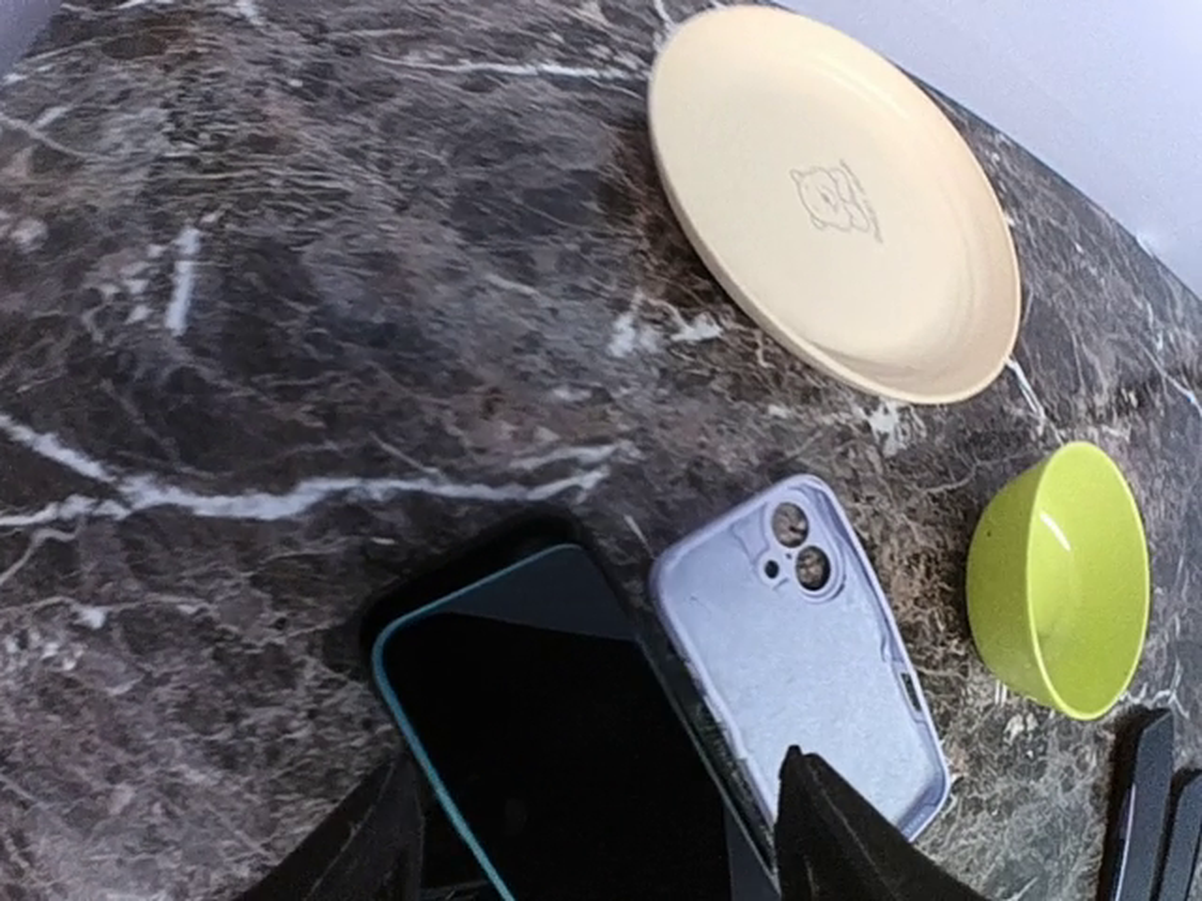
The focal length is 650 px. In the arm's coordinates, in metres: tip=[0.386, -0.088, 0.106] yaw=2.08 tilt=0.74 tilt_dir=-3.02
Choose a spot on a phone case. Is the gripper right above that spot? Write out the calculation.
Phone case: at (795, 665)
Going straight down, the gripper lands at: (502, 722)
Offset right in the image ≈ 0.101 m
Offset up in the image ≈ 0.010 m
Image right, in the arm's axes = (cos(yaw), sin(yaw)) = (cos(2.08), sin(2.08)) = (-0.487, 0.873)
Image up, in the arm's axes = (-sin(yaw), cos(yaw)) = (-0.873, -0.487)
Move = offset right × image right + offset up × image up = 0.101 × (-0.487, 0.873) + 0.010 × (-0.873, -0.487) = (-0.058, 0.083) m
Goal = tip + move = (0.386, -0.088) + (-0.058, 0.083) = (0.328, -0.005) m
Distance to move = √((-0.058)² + 0.083²) = 0.101 m
Lined up (within 0.02 m)? 0.101 ≥ 0.02, so no
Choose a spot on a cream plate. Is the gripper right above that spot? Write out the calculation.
Cream plate: at (836, 205)
Going straight down, the gripper lands at: (502, 722)
Offset right in the image ≈ 0.142 m
Offset up in the image ≈ 0.198 m
Image right, in the arm's axes = (cos(yaw), sin(yaw)) = (cos(2.08), sin(2.08)) = (-0.487, 0.873)
Image up, in the arm's axes = (-sin(yaw), cos(yaw)) = (-0.873, -0.487)
Move = offset right × image right + offset up × image up = 0.142 × (-0.487, 0.873) + 0.198 × (-0.873, -0.487) = (-0.242, 0.028) m
Goal = tip + move = (0.386, -0.088) + (-0.242, 0.028) = (0.144, -0.060) m
Distance to move = √((-0.242)² + 0.028²) = 0.244 m
Lined up (within 0.02 m)? 0.244 ≥ 0.02, so no
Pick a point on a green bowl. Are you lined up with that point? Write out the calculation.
Green bowl: at (1058, 554)
Going straight down, the gripper lands at: (502, 722)
Offset right in the image ≈ 0.256 m
Offset up in the image ≈ 0.042 m
Image right, in the arm's axes = (cos(yaw), sin(yaw)) = (cos(2.08), sin(2.08)) = (-0.487, 0.873)
Image up, in the arm's axes = (-sin(yaw), cos(yaw)) = (-0.873, -0.487)
Move = offset right × image right + offset up × image up = 0.256 × (-0.487, 0.873) + 0.042 × (-0.873, -0.487) = (-0.161, 0.203) m
Goal = tip + move = (0.386, -0.088) + (-0.161, 0.203) = (0.225, 0.115) m
Distance to move = √((-0.161)² + 0.203²) = 0.259 m
Lined up (within 0.02 m)? 0.259 ≥ 0.02, so no
